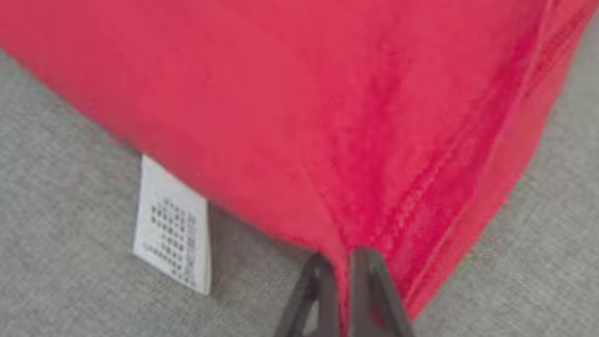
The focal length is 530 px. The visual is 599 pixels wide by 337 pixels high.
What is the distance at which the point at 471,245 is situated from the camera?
0.451ft

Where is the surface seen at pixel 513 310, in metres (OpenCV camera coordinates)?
(0.055, 0.037, 0.134)

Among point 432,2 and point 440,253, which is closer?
point 440,253

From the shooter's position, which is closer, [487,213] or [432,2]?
[487,213]

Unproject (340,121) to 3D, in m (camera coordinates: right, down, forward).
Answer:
(0.011, -0.013, 0.145)

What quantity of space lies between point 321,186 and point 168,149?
0.04 meters

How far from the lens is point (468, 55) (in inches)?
5.93

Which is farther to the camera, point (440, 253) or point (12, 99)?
point (12, 99)

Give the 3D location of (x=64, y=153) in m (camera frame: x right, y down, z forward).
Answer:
(-0.064, -0.004, 0.149)

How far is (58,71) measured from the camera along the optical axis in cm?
15.1

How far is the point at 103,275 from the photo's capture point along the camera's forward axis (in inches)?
5.45

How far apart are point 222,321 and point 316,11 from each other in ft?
0.30

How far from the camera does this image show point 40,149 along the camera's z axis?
14.9 centimetres

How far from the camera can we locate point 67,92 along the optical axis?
0.15 meters

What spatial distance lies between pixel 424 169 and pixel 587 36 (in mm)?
75

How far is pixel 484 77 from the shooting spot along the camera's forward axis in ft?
0.49

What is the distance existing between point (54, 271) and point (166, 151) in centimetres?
4.2

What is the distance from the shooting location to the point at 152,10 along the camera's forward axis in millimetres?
155

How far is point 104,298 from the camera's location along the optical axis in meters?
0.14

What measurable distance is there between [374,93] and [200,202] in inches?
2.21

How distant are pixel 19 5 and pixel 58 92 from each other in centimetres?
2.9
